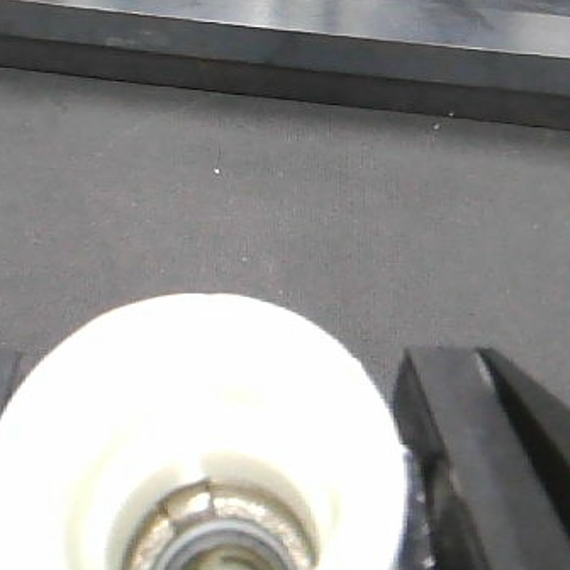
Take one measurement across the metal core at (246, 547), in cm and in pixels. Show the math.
Physical span ≈ 2.2 cm
Endpoints: (128, 547), (311, 547)
Span in pixels = 311 − 128 = 183 px
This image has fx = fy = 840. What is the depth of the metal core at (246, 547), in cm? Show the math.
Depth = focal length × physical span / span in pixels = 840 × 2.2 / 183 = 10.1 cm
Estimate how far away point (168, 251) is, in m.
0.651
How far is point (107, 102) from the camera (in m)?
0.799
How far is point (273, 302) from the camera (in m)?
0.617
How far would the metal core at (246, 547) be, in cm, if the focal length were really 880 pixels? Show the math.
Depth = focal length × physical span / span in pixels = 880 × 2.2 / 183 = 10.6 cm
